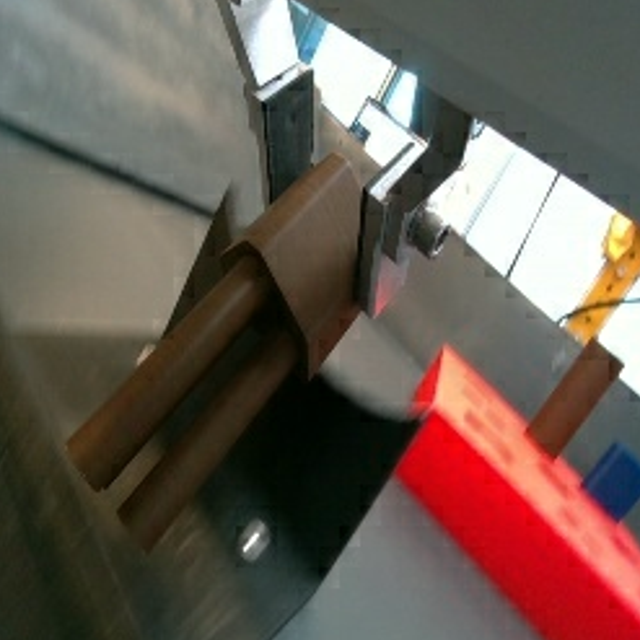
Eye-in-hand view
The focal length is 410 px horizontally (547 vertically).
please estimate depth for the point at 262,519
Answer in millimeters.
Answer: 162mm
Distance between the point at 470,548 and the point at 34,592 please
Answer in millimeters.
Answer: 255mm
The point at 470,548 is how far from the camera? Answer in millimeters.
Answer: 275mm
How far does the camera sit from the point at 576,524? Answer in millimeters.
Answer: 296mm
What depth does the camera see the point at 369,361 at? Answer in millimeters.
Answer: 438mm
